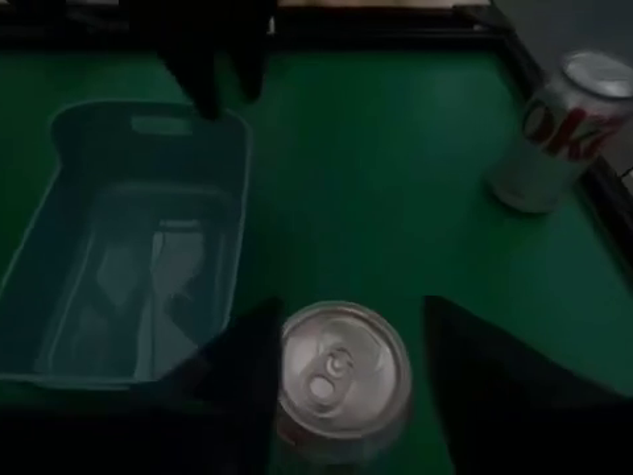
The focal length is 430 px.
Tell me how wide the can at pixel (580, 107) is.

About 66 millimetres

